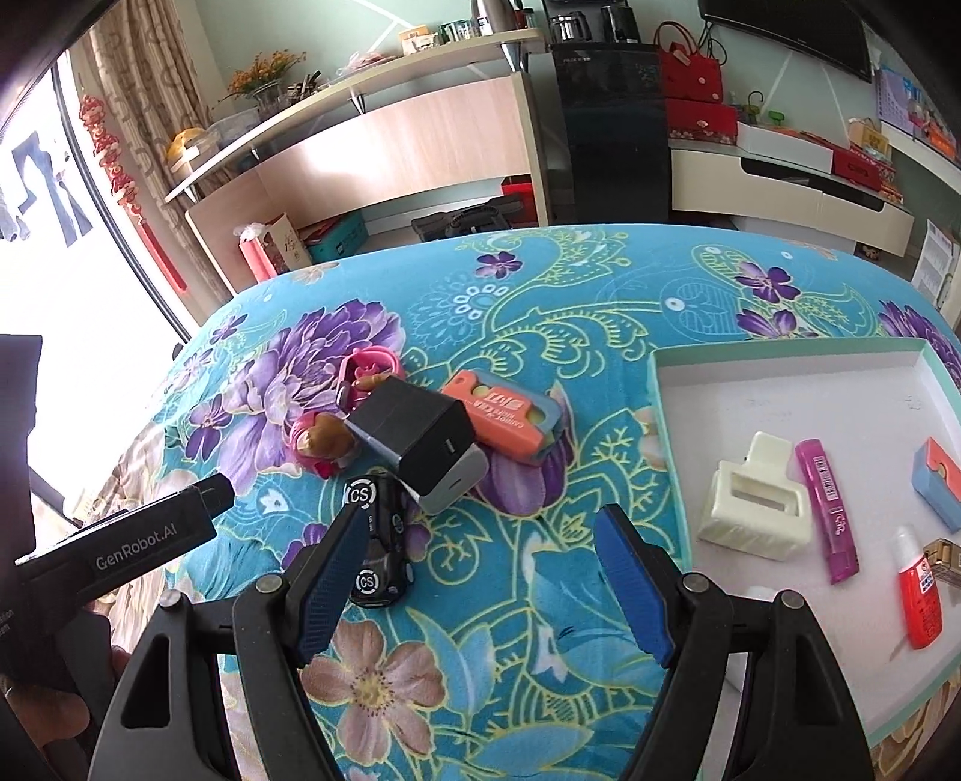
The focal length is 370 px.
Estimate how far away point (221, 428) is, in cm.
27.4
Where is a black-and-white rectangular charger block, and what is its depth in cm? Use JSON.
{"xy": [424, 442], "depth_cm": 15.7}
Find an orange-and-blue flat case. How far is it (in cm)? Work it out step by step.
Pixel: (508, 418)
Opposite edges: (487, 447), (512, 383)
Span in the image = √((512 − 487)² + (447 − 383)²) = 69 px
True span ≈ 3.9 cm
Depth = focal length × true span / span in the image = 370 × 3.9 / 69 = 20.9 cm
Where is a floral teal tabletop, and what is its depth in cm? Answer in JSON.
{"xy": [541, 661], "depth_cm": 12.8}
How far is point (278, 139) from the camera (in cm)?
119.9
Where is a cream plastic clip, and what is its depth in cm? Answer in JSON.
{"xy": [757, 499], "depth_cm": 12.3}
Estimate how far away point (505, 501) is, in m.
0.186
